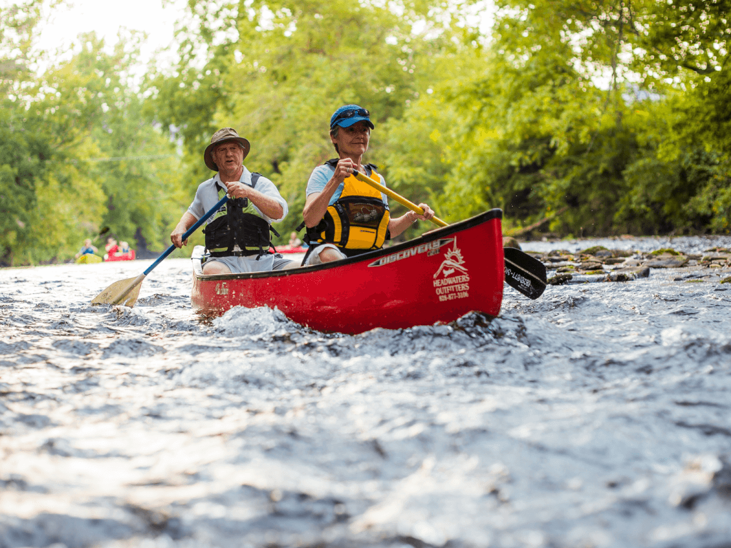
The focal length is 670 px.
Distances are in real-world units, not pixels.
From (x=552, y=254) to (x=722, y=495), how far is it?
11.4 meters

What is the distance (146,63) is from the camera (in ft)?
148

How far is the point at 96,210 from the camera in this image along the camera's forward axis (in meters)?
41.8

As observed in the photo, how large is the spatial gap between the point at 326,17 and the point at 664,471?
27583 mm

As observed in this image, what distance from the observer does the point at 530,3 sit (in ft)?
50.4

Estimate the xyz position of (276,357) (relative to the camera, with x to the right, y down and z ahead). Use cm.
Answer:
(-57, 54, 431)

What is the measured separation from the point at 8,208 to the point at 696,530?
3180 cm

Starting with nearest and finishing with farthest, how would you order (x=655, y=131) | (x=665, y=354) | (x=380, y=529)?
(x=380, y=529), (x=665, y=354), (x=655, y=131)

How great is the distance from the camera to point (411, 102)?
1131 inches

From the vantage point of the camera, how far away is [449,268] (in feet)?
14.5

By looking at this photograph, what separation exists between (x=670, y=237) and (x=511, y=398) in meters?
18.3

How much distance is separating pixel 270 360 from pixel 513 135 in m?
14.5

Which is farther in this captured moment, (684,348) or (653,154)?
(653,154)

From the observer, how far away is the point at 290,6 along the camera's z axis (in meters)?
27.6

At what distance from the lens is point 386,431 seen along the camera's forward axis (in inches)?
109

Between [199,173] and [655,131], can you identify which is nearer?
[655,131]

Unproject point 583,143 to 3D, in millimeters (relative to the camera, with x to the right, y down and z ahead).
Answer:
(6271, -3754, 19724)

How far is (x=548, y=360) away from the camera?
4.00 m

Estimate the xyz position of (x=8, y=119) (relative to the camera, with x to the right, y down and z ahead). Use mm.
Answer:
(-15568, -6701, 29369)

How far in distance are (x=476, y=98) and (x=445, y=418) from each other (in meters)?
15.5

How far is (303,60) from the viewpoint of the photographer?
27.3 metres

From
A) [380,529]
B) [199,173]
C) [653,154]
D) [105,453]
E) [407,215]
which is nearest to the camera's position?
[380,529]
